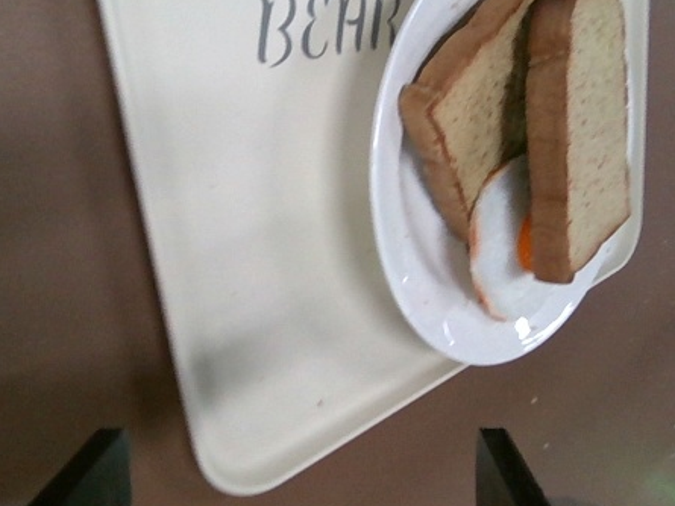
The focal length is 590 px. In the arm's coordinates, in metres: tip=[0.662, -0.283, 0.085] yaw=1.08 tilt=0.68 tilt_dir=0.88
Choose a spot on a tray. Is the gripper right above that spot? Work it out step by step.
Tray: at (251, 18)
Where the gripper would land: (183, 347)
Offset right in the picture ≈ 0.040 m
Offset up in the picture ≈ 0.124 m
Picture right, in the arm's axes = (cos(yaw), sin(yaw)) = (cos(1.08), sin(1.08)) = (0.471, 0.882)
Picture up, in the arm's axes = (-sin(yaw), cos(yaw)) = (-0.882, 0.471)
Move = offset right · picture right + offset up · picture up = 0.040 · (0.471, 0.882) + 0.124 · (-0.882, 0.471) = (-0.091, 0.094) m
Target = tip + move = (0.662, -0.283) + (-0.091, 0.094) = (0.571, -0.189) m
Distance to move = √((-0.091)² + 0.094²) = 0.131 m
Lined up (within 0.02 m)? 0.131 ≥ 0.02, so no
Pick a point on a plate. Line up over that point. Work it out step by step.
Plate: at (422, 258)
Where the gripper would land: (183, 347)
Offset right in the picture ≈ 0.123 m
Offset up in the picture ≈ 0.014 m
Picture right, in the arm's axes = (cos(yaw), sin(yaw)) = (cos(1.08), sin(1.08)) = (0.471, 0.882)
Picture up, in the arm's axes = (-sin(yaw), cos(yaw)) = (-0.882, 0.471)
Move = offset right · picture right + offset up · picture up = 0.123 · (0.471, 0.882) + 0.014 · (-0.882, 0.471) = (0.046, 0.115) m
Target = tip + move = (0.662, -0.283) + (0.046, 0.115) = (0.708, -0.168) m
Distance to move = √(0.046² + 0.115²) = 0.124 m
Lined up to begin with (within 0.02 m)? 0.124 ≥ 0.02, so no
